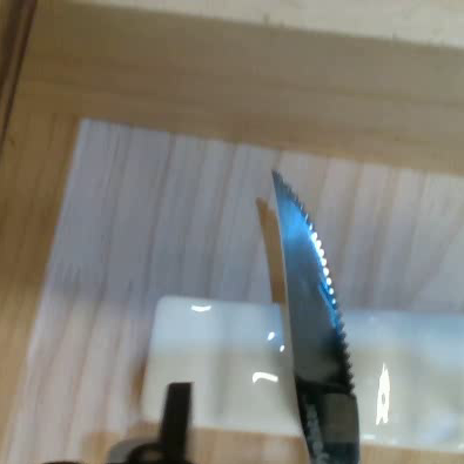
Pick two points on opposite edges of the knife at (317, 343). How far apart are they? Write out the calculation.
True size ≈ 1.6 cm
Opposite edges: (293, 348), (344, 339)
Size in the image = √((344 - 293)² + (348 - 339)²) = 52 px
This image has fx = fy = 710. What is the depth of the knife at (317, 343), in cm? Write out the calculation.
Distance = focal length × true size / size in the image = 710 × 1.6 / 52 = 21.8 cm
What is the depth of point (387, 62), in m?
0.18
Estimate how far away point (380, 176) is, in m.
0.25
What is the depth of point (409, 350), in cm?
22.3
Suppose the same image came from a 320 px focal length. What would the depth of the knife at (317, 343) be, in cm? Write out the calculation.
Distance = focal length × true size / size in the image = 320 × 1.6 / 52 = 9.8 cm
